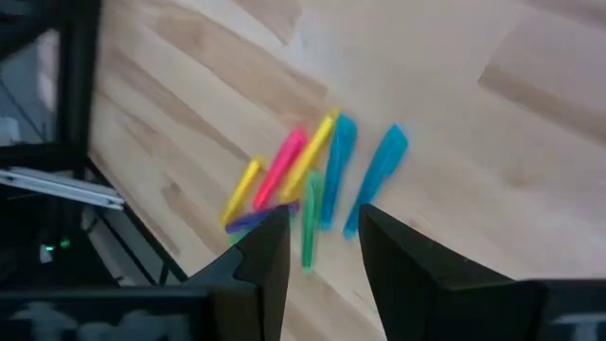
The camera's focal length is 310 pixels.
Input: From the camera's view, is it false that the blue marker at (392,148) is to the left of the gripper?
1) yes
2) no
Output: 1
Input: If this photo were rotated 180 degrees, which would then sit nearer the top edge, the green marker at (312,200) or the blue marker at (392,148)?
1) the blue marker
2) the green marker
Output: 2
